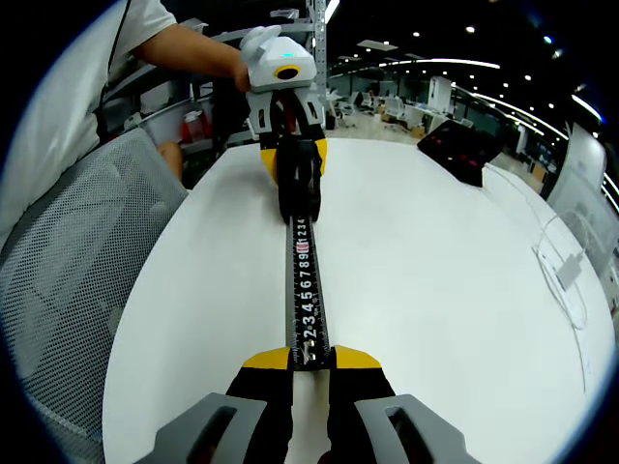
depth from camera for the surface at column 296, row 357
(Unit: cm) 11.1 cm
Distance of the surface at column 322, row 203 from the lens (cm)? 25.4 cm
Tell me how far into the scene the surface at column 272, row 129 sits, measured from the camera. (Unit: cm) 22.9 cm
